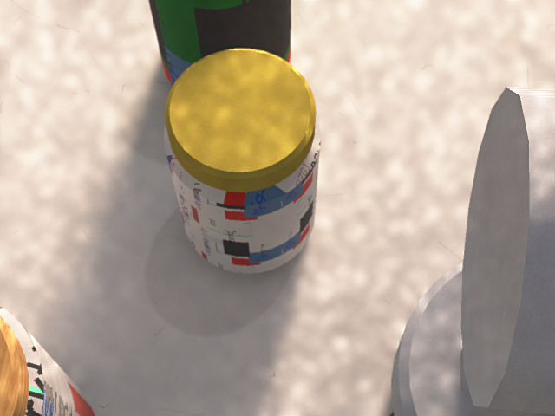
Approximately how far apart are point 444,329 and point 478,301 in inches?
4.57

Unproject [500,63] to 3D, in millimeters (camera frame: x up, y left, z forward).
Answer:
(76, -118, 471)

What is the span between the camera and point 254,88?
34.6 cm

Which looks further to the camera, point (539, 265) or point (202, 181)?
point (202, 181)

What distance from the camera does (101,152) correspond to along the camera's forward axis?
0.451 meters

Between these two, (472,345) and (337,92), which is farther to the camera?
(337,92)

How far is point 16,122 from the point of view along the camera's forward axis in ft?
1.503

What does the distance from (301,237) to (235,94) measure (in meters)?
0.089

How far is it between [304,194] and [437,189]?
100 mm

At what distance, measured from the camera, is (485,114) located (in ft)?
1.503

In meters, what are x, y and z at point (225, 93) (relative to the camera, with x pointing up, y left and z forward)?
(0.045, 0.020, 0.346)

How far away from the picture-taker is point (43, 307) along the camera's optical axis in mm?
416

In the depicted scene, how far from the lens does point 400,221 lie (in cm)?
43.3

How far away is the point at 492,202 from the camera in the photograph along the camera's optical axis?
0.254 meters

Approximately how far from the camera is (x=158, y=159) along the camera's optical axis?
0.449 meters

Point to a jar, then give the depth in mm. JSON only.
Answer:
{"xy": [244, 158], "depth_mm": 334}

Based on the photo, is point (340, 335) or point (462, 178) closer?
point (340, 335)

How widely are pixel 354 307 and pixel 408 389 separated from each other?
61 millimetres
